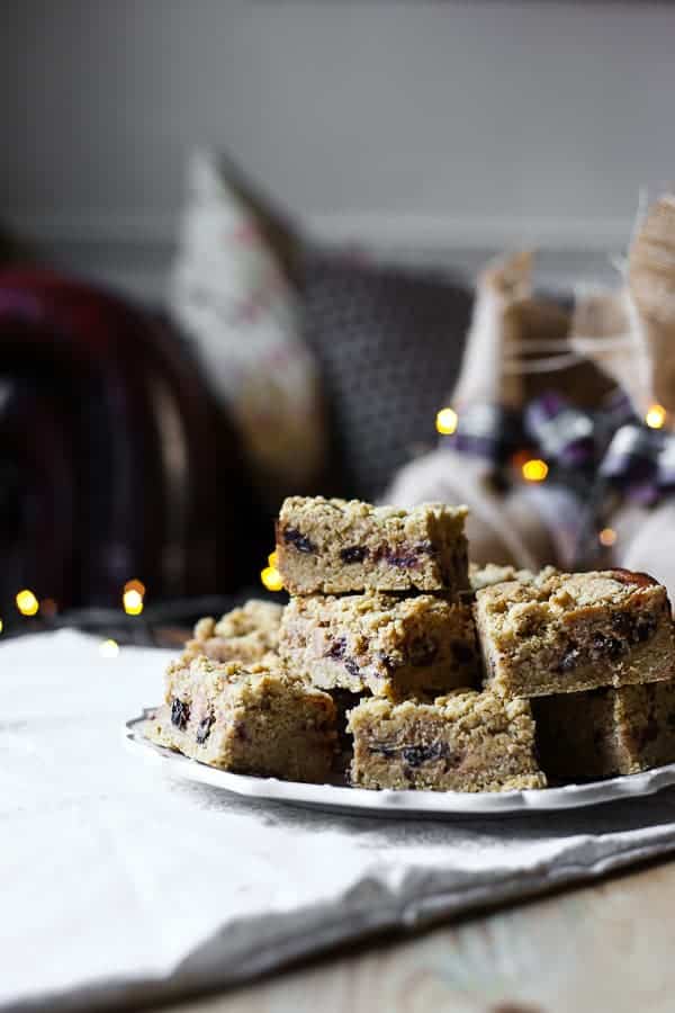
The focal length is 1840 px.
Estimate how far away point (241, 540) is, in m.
2.074
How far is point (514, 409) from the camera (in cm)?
155.8
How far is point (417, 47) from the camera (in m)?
2.525
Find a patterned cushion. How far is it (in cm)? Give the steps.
Location: (248, 328)
Edge pixels: (200, 152), (295, 490)
Size in the image = sqrt((295 - 200)^2 + (490 - 152)^2) = 351 px
True size: about 40.0 cm
Distance from the camera = focal length * true size / size in the image = 1840 * 40.0 / 351 = 209.7 cm
